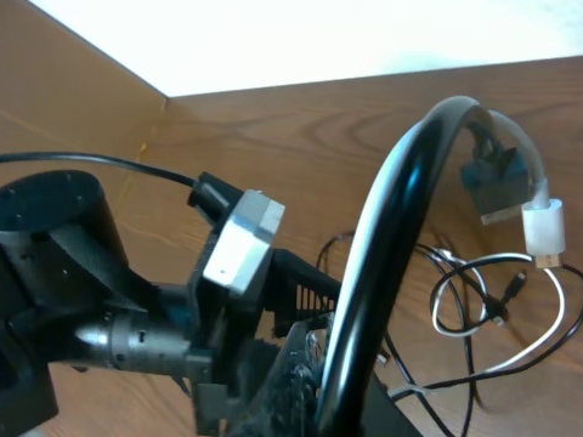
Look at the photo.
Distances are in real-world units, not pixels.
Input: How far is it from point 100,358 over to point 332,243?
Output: 374 millimeters
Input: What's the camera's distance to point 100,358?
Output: 233 millimeters
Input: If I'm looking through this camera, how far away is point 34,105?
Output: 827 millimeters
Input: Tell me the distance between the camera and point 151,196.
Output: 901 millimeters
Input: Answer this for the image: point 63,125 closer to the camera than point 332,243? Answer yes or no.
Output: no
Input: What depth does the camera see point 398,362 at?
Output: 446 millimeters
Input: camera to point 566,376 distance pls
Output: 352 millimeters
